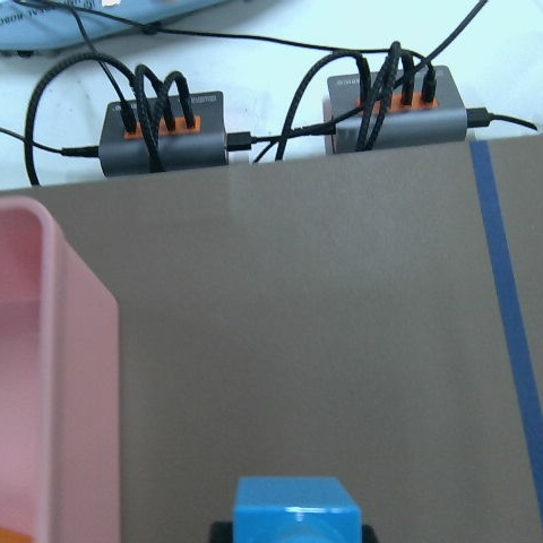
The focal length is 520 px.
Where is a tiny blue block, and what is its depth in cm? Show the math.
Pixel: (296, 511)
Edges: (233, 509), (360, 509)
Size in pixels = 360 - 233 = 127 px
Real size ≈ 3.3 cm
Distance from the camera = focal length × real size / size in pixels = 520 × 3.3 / 127 = 13.5 cm
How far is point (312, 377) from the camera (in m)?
0.261
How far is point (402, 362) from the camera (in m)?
0.261
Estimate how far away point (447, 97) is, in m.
0.382
